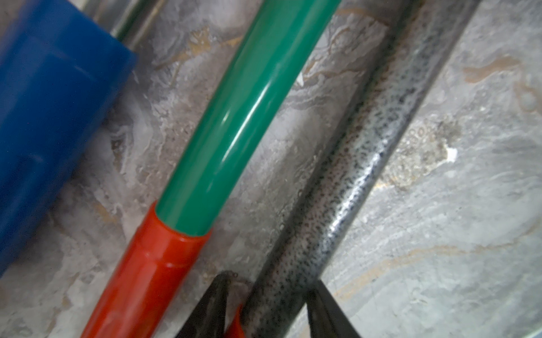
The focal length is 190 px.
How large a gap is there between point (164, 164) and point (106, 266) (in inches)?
2.12

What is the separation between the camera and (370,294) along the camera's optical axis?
0.354ft

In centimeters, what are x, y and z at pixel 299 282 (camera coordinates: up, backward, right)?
(-4.1, -7.6, 1.4)

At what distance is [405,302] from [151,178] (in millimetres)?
153

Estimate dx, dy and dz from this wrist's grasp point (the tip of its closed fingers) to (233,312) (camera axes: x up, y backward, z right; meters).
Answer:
(-0.018, -0.004, -0.017)

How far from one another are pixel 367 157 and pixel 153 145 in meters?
0.087

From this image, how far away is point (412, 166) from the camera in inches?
3.77

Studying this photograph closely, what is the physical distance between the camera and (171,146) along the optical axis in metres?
0.081

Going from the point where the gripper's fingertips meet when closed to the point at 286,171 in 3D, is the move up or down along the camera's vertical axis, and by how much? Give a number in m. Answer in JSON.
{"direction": "up", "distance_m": 0.051}

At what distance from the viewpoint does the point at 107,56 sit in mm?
57

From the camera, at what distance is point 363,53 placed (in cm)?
8.2

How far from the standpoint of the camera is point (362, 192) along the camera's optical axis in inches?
2.93

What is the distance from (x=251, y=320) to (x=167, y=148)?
0.077 meters

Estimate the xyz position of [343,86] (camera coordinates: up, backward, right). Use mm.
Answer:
(36, -83, 34)

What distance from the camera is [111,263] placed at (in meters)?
0.088

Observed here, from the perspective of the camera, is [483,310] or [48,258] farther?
[483,310]

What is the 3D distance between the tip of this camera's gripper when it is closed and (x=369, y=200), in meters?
0.065

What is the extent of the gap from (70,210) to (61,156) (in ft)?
0.109

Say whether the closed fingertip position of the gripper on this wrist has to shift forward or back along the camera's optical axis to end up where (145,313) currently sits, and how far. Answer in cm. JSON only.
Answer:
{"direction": "back", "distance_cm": 2.8}

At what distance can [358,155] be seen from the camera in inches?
2.85

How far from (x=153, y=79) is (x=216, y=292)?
0.279ft

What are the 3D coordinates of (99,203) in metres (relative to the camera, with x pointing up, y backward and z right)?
(-0.012, -0.082, -0.072)

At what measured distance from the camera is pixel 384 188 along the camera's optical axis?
0.316ft

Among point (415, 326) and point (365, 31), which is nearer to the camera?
point (365, 31)

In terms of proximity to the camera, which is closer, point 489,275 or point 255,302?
point 255,302
